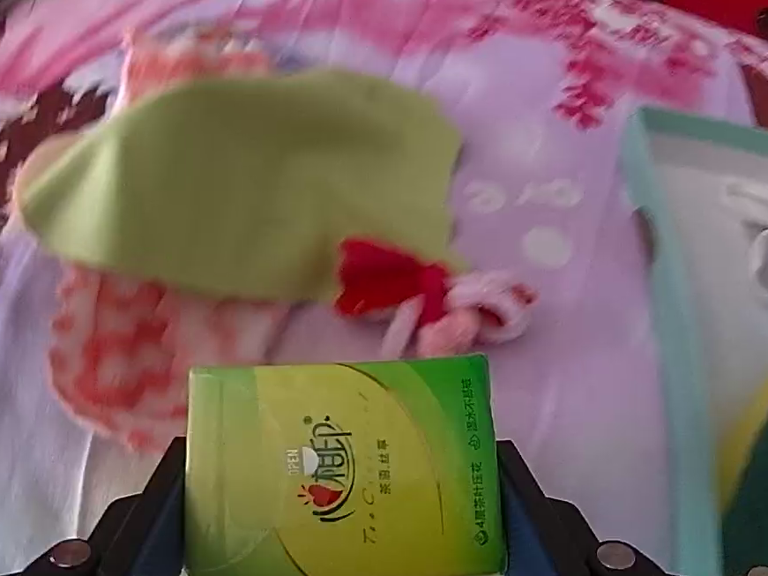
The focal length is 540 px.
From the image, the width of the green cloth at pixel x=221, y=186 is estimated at 6.8 centimetres.
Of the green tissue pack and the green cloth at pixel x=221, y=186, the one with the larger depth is the green cloth.
